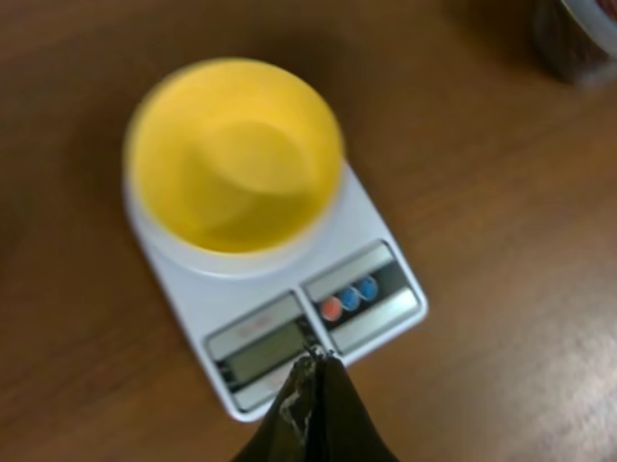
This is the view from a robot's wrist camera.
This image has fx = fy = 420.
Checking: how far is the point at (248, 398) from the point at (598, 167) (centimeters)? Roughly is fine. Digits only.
33
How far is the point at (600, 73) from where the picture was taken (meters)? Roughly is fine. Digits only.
0.33
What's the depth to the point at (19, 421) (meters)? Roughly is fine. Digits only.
0.28
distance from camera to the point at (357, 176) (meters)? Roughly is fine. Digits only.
0.33
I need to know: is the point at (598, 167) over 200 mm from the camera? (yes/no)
Yes.
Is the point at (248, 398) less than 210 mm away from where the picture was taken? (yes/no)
No.
